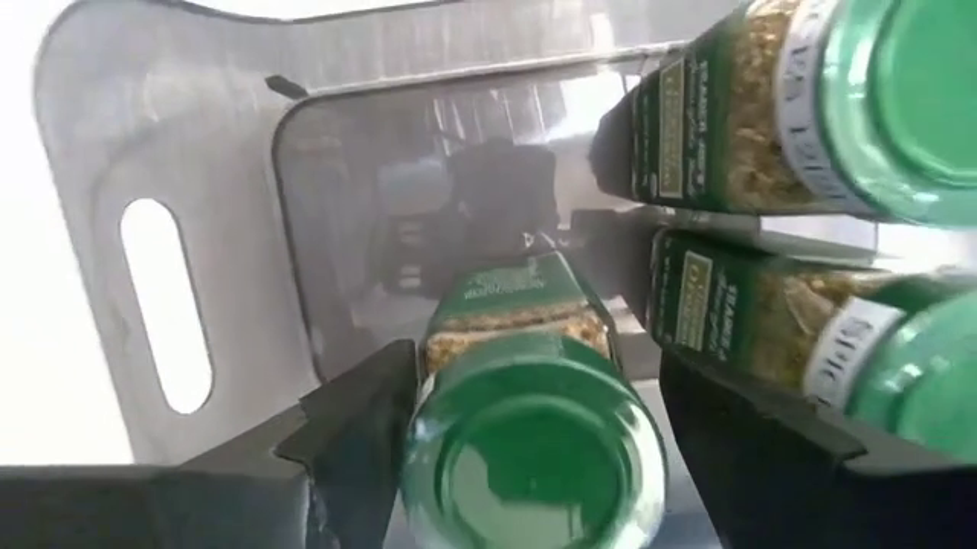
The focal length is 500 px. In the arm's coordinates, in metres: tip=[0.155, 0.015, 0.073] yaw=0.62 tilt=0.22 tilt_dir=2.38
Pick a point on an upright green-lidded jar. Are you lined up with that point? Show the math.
Upright green-lidded jar: at (533, 456)
Spot straight below the gripper: (543, 360)
Error right in the picture ≈ -0.003 m
Error up in the picture ≈ -0.004 m
Picture right, in the arm's axes = (cos(yaw), sin(yaw)) = (cos(0.62), sin(0.62)) = (0.814, 0.581)
Picture up, in the arm's axes = (-sin(yaw), cos(yaw)) = (-0.581, 0.814)
Move = error right × picture right + error up × picture up = -0.003 × (0.814, 0.581) + (-0.004) × (-0.581, 0.814) = (0.000, -0.005) m
New position = tip + move = (0.155, 0.015) + (0.000, -0.005) = (0.155, 0.010) m
Length of the move = √(0.000² + (-0.005)²) = 0.005 m
Lined up (within 0.02 m)? 0.005 < 0.02, so yes
